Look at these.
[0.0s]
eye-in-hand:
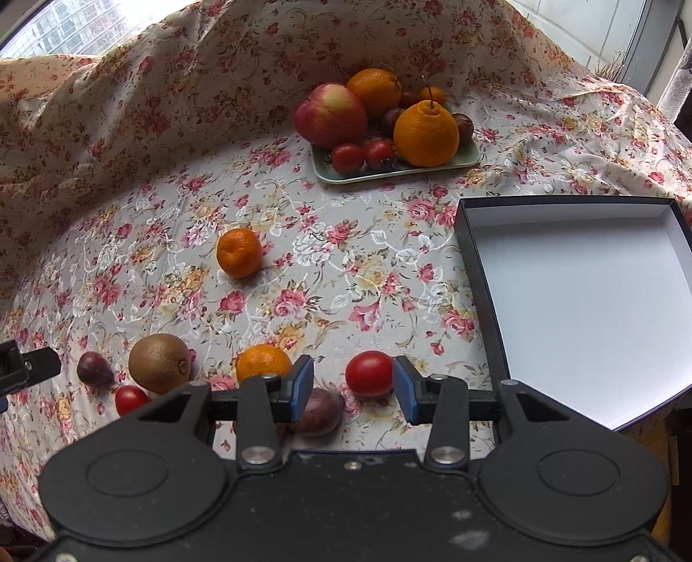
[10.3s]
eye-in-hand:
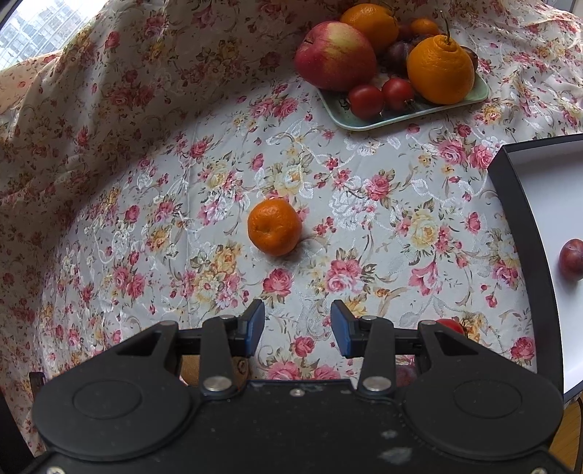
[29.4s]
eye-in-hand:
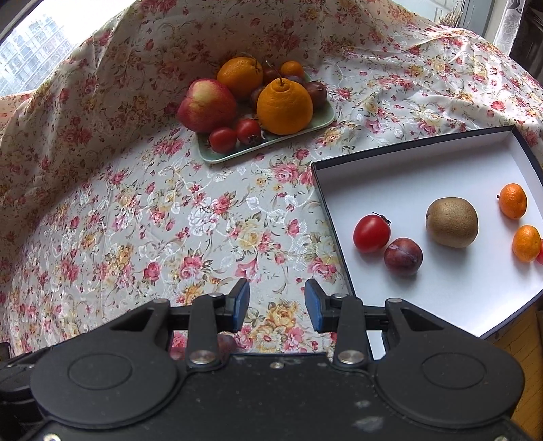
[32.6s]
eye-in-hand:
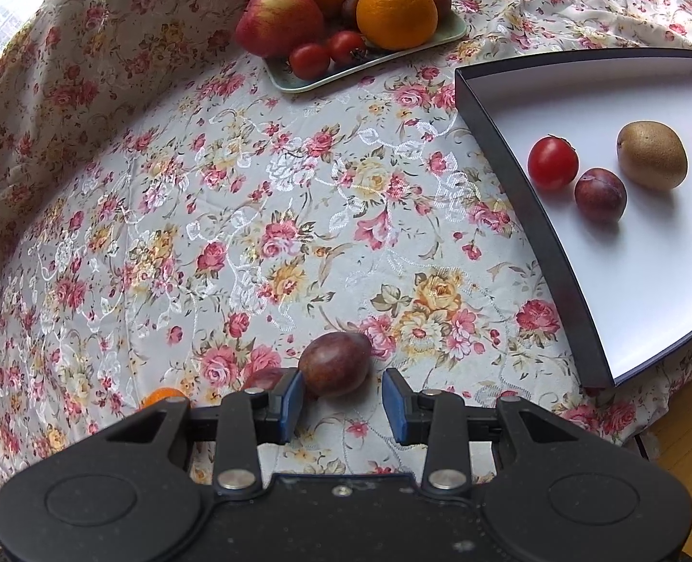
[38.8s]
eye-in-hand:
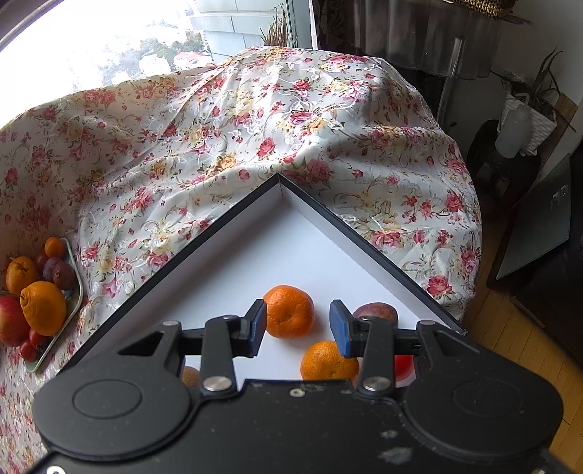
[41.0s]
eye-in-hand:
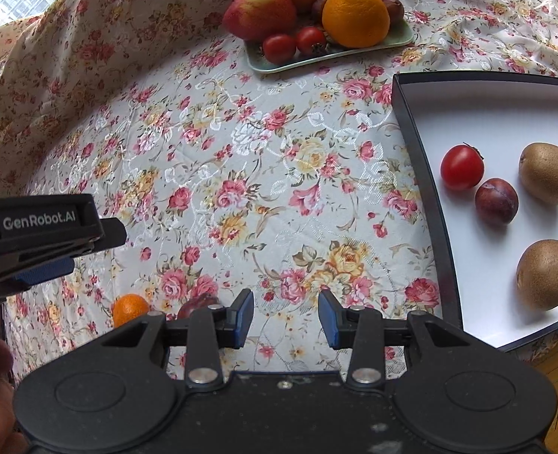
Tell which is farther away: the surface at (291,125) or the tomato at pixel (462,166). The surface at (291,125).
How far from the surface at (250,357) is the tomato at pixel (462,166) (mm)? Around 213 mm.
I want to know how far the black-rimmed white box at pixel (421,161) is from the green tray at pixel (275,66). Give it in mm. Around 179 mm.
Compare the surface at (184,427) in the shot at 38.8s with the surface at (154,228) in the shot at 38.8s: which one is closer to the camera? The surface at (184,427) in the shot at 38.8s.
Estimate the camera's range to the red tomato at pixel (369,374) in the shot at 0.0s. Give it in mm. Around 212 mm.
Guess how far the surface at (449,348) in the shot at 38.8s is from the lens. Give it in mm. Around 73 mm.
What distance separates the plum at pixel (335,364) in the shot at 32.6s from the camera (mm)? Around 182 mm.
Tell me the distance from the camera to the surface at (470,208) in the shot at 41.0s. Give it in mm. Around 179 mm.
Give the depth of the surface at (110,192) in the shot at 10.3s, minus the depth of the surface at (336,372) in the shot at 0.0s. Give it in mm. 64 mm.
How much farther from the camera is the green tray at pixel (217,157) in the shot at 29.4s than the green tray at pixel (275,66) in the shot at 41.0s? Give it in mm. 53 mm.
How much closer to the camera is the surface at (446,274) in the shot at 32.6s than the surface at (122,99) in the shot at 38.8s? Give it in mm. 125 mm.
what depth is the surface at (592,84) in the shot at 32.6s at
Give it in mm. Around 215 mm.
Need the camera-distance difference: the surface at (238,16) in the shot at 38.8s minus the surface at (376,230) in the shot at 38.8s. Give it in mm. Around 1962 mm.
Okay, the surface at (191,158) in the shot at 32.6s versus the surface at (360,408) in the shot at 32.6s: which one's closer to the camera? The surface at (360,408) in the shot at 32.6s.
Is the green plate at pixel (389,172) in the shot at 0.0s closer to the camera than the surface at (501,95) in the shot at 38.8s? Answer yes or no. Yes.
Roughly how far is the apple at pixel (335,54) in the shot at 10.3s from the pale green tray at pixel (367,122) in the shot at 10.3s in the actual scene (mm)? Around 71 mm.
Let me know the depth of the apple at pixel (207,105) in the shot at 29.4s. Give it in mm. Around 267 mm.
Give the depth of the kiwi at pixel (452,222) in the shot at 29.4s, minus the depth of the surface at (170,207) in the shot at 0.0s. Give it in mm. -132 mm.
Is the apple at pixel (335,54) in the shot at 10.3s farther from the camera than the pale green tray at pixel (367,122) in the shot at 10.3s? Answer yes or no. No.
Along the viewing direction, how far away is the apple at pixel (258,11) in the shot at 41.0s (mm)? Around 210 mm.
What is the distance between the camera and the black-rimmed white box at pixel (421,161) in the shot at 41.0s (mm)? Around 170 mm.
